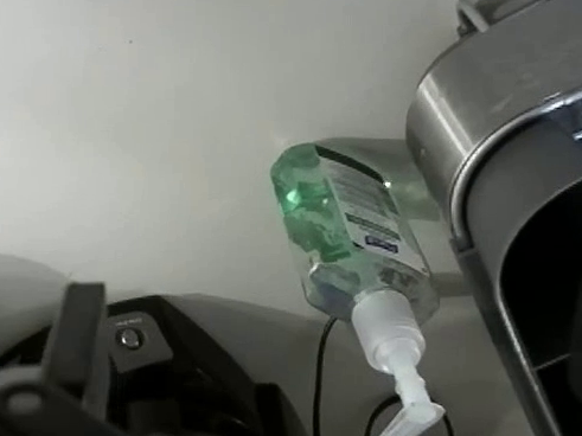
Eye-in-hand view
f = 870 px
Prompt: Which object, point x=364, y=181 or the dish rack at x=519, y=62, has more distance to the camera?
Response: point x=364, y=181

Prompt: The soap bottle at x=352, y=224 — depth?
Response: 16.7 inches

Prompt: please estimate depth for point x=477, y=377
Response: 25.3 inches

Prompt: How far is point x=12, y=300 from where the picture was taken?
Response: 20.3 inches

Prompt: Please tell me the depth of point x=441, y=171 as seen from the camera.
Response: 14.9 inches

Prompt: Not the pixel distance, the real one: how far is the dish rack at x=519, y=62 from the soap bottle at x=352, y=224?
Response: 4.3 inches

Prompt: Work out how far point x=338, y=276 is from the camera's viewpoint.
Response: 16.0 inches

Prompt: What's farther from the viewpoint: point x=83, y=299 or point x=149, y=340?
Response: point x=149, y=340

